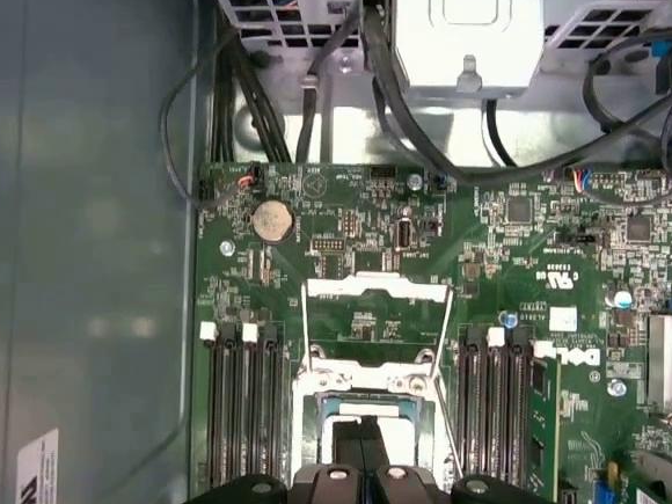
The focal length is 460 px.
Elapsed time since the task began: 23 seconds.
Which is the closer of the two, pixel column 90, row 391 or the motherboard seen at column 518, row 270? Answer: Pixel column 90, row 391.
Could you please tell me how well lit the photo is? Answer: Bright enough to see clearly.
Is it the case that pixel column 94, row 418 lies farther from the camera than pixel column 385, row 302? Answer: No.
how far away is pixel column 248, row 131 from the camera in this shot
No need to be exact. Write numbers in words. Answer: Twenty-five centimetres.
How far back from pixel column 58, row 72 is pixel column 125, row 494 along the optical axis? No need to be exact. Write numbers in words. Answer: Five centimetres.
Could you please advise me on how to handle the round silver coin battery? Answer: Ease it out of its holder gently with the power off, and avoid bridging its contacts with metal.
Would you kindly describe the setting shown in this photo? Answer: It is the inside of an open computer case with a green circuit board and black cables.
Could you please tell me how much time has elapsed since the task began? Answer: 23 seconds have elapsed since the task began.
